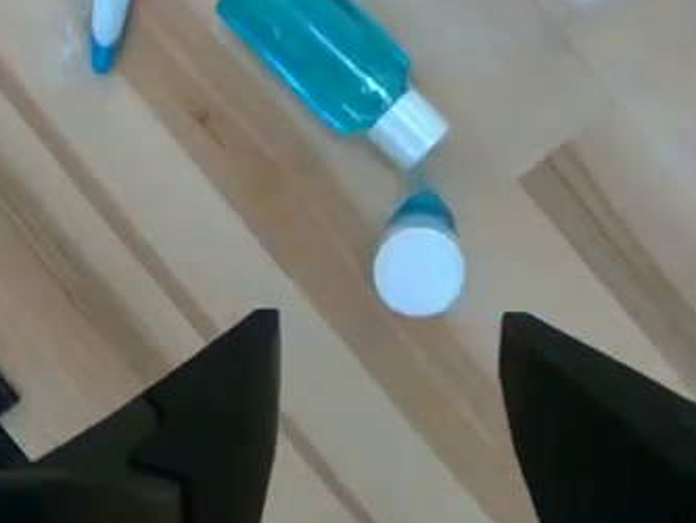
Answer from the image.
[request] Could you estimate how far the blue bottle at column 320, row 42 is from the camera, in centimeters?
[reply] 22.6 cm.
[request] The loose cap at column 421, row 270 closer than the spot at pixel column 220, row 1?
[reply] Yes.
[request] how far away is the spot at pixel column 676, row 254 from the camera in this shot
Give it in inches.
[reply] 9.6 in.
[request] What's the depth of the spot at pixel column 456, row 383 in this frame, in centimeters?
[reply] 26.3 cm.
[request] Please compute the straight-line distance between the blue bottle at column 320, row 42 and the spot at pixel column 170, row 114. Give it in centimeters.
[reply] 6.7 cm.
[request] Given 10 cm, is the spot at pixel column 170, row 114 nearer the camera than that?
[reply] No.
